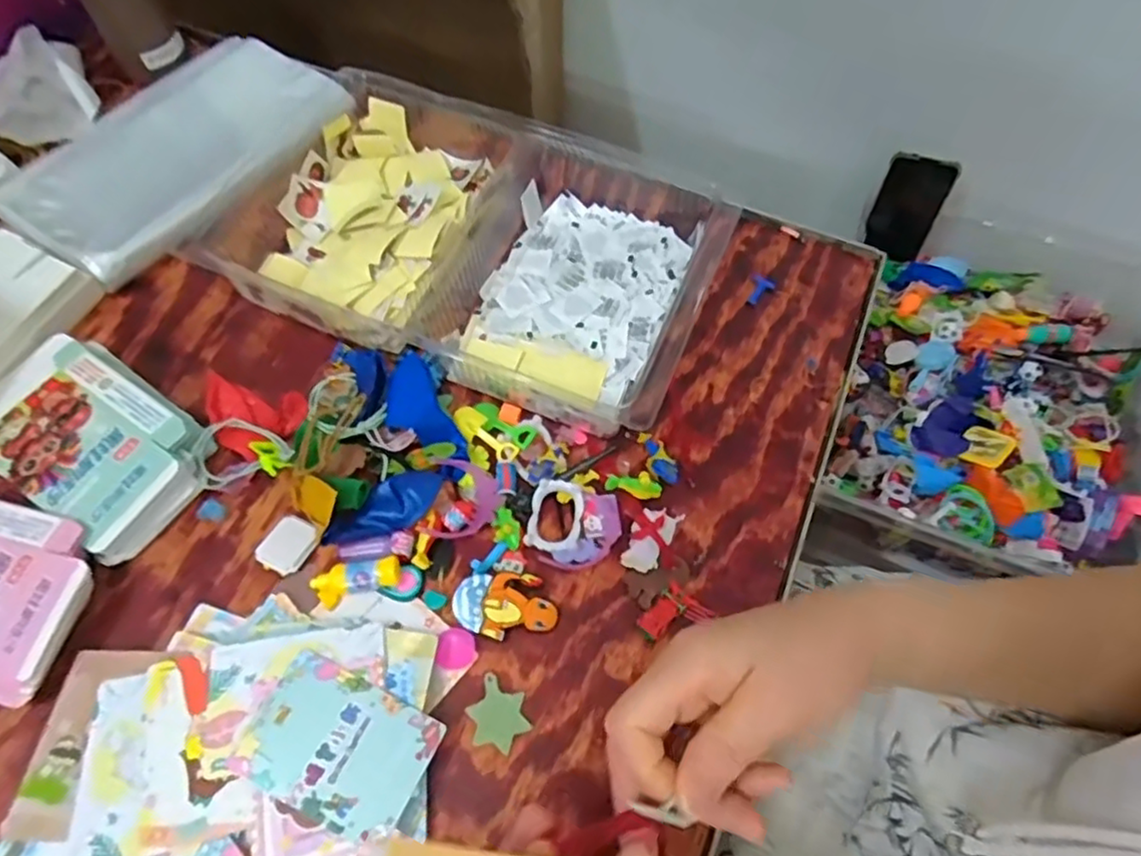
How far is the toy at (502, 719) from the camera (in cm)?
35.6
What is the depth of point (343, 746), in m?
0.332
